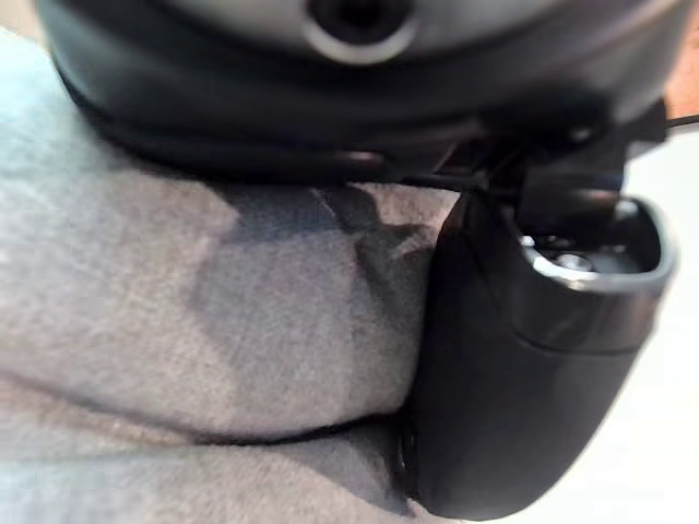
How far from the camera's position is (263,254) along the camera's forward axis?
62 mm

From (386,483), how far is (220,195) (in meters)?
0.077

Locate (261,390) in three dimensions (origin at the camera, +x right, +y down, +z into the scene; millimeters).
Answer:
(-20, 21, 63)

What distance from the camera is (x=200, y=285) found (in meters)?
0.057

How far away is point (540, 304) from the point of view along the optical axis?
0.050 m

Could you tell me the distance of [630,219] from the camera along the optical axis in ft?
0.185

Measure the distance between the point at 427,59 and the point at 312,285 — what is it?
4.0cm

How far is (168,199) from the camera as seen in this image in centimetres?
5.8

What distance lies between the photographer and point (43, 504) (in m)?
0.045

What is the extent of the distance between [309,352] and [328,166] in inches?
1.41

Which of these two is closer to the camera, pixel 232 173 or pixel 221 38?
pixel 221 38

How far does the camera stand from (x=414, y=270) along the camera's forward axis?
0.237ft

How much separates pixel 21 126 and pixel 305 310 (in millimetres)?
56

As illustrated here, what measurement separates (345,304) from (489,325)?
1.07 inches

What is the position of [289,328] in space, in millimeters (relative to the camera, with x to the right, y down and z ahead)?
(-14, 9, 63)

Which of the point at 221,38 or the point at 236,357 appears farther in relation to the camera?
the point at 236,357

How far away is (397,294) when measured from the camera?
66 mm

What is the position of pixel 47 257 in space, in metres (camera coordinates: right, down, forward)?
(-0.047, -0.003, 0.048)

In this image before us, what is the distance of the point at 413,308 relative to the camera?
72 millimetres

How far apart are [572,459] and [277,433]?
5.9cm
